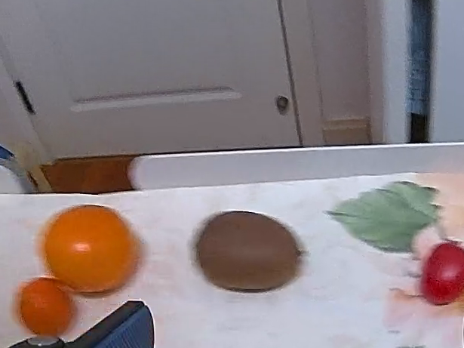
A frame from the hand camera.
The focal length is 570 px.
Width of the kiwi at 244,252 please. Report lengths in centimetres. 6 centimetres
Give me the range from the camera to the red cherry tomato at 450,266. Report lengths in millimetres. 303 millimetres
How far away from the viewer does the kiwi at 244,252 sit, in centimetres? 32 centimetres
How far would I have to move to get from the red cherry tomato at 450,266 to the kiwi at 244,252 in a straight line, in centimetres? 12 centimetres
